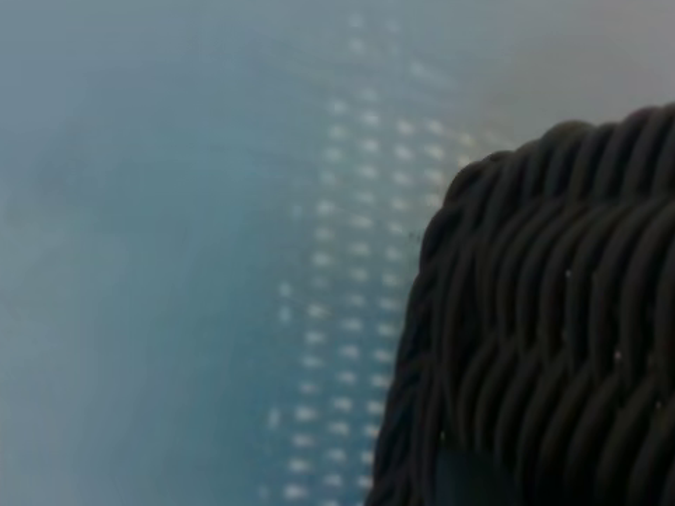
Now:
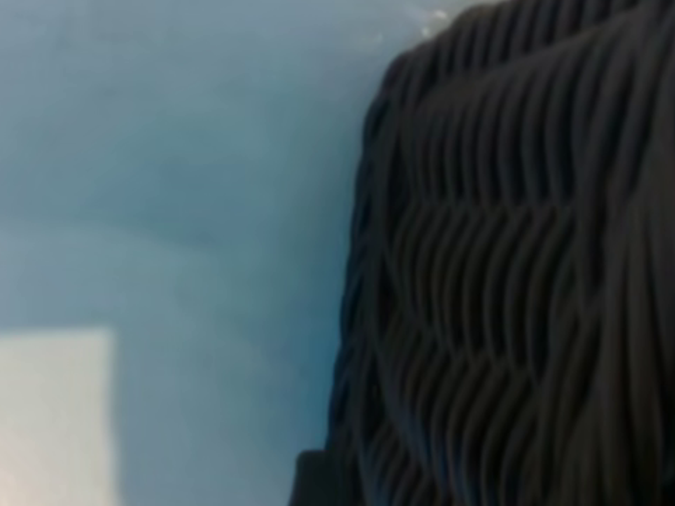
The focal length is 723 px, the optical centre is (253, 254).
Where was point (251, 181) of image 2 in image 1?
[196, 292]
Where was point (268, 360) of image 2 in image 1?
[217, 457]
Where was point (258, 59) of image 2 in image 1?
[198, 187]
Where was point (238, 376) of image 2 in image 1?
[190, 473]
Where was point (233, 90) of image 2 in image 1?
[177, 214]
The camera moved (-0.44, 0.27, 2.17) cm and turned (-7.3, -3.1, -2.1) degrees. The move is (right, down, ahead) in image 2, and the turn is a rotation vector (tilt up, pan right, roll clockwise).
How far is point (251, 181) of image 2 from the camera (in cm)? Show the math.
In image 1: (196, 292)
Lens distortion: small
With the camera's turn undone = (196, 292) rotated by (7.3, 3.1, 2.1) degrees = (236, 198)
Disparity in y = 198 − 181 = 17 px
Pixels from centre = 198 − 254 = -56 px
Depth = (focal length × move down − pixels from centre × move ahead) ÷ disparity = (723 × 0.27 − (-56) × 2.17) ÷ 17 = (195.21 − (-121.52)) ÷ 17 = 316.73 ÷ 17 = 18.6 cm
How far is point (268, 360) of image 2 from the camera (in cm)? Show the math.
In image 1: (217, 457)
Lens distortion: small
With the camera's turn undone = (217, 457) rotated by (7.3, 3.1, 2.1) degrees = (251, 360)
Disparity in x = 251 − 268 = -17 px
Pixels from centre = 251 − 253 = -2 px
Depth = (focal length × move right − pixels from centre × move ahead) ÷ disparity = (723 × (-0.44) − (-2) × 2.17) ÷ (-17) = (-318.12 − (-4.34)) ÷ (-17) = -313.78 ÷ (-17) = 18.5 cm
